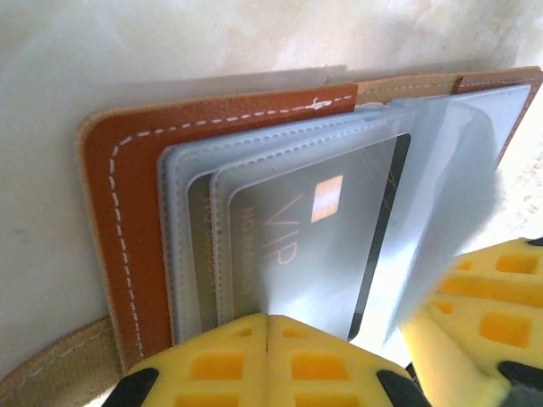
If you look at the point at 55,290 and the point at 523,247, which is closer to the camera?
the point at 55,290

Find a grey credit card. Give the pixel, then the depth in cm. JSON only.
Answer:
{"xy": [315, 227], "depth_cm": 8.5}

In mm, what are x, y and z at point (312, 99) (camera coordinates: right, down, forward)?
(8, -21, 70)

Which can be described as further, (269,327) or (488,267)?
(488,267)

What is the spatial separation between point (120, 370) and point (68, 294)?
0.084 feet

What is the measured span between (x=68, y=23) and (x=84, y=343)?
56 mm

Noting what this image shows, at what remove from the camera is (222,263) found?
0.236ft

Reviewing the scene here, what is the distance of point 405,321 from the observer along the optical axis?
0.351 ft

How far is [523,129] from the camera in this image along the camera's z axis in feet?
0.617

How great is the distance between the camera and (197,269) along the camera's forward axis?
69 mm

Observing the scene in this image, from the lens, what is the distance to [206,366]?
0.234ft

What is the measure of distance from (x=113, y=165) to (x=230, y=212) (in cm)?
2.3

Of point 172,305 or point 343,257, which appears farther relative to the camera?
point 343,257

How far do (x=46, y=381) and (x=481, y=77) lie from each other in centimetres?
13.4

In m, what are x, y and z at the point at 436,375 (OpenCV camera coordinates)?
(0.043, 0.045, 0.092)

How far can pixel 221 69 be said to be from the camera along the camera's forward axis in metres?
0.059

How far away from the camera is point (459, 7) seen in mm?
96

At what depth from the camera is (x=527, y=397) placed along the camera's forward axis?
7.0cm
